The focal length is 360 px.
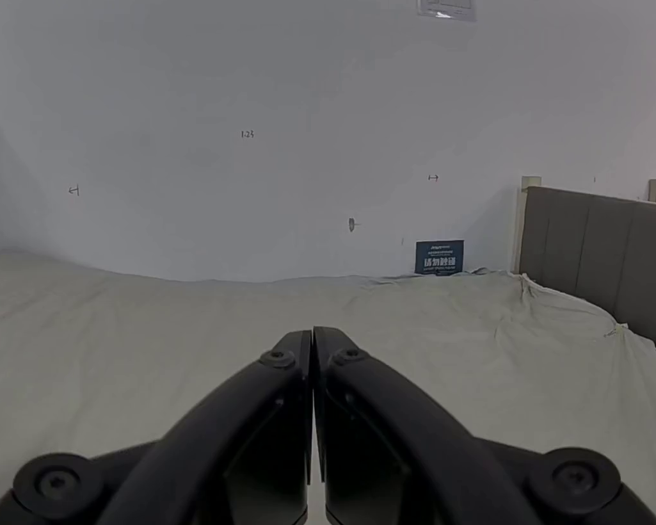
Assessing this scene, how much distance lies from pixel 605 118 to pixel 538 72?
0.396 m

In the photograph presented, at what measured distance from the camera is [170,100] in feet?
3.338

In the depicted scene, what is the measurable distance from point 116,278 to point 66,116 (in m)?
0.608

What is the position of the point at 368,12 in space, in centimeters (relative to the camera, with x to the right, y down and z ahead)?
(13.9, -79.9, 97.9)

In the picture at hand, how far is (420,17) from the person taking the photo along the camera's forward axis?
3.264ft

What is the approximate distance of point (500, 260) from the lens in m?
1.261

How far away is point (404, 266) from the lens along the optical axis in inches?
48.58

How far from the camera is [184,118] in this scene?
103.9 centimetres

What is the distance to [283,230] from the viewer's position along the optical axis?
1166 millimetres

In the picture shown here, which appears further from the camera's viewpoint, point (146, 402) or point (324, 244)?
point (324, 244)

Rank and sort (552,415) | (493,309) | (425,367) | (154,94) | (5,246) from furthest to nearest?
(5,246), (154,94), (493,309), (425,367), (552,415)

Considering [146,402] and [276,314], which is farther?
[276,314]

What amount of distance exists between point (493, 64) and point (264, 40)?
80.6cm

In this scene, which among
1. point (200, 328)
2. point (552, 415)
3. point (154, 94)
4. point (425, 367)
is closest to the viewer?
point (552, 415)

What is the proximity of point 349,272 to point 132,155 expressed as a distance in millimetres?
828

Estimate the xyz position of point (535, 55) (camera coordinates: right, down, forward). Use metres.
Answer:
(0.789, -0.719, 1.052)

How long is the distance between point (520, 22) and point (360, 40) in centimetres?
64.2

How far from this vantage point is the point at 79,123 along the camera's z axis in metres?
1.010

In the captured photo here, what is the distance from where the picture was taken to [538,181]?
3.592 feet

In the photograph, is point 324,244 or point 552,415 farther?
point 324,244

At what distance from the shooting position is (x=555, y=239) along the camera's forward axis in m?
0.936

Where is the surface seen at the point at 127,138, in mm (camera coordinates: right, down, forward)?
(-675, -382, 1041)

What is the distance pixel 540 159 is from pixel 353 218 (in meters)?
0.739
